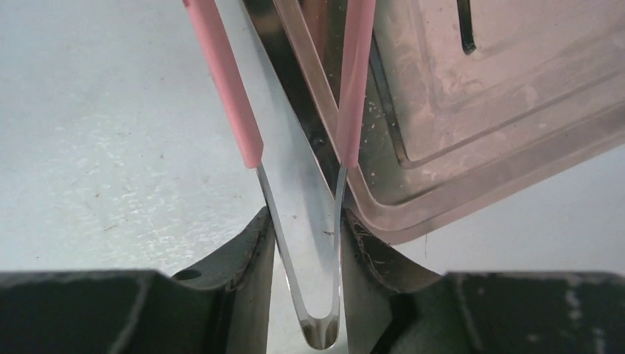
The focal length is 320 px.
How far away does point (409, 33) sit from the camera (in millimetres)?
141

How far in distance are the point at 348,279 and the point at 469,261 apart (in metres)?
0.16

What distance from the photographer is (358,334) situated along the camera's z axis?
3.76 inches

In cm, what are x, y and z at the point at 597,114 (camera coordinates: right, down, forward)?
(16.8, -3.8, 18.6)

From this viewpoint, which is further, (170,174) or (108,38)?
(170,174)

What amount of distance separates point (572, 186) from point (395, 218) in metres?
0.14

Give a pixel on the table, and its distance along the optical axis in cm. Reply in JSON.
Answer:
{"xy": [110, 133], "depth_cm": 13.5}

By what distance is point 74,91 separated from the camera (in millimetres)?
125

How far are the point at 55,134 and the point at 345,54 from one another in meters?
0.13

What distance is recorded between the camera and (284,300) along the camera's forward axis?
0.21m

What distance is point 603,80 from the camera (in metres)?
0.18

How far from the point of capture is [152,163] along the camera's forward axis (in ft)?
0.48

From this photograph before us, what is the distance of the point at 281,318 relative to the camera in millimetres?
222

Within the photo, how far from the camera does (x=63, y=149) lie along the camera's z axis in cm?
13.5

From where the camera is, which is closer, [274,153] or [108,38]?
[108,38]

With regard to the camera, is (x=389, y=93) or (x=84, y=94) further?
(x=389, y=93)

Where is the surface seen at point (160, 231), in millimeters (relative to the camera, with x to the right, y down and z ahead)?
(-81, 28, 165)

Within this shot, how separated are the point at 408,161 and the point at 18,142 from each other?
0.18 metres
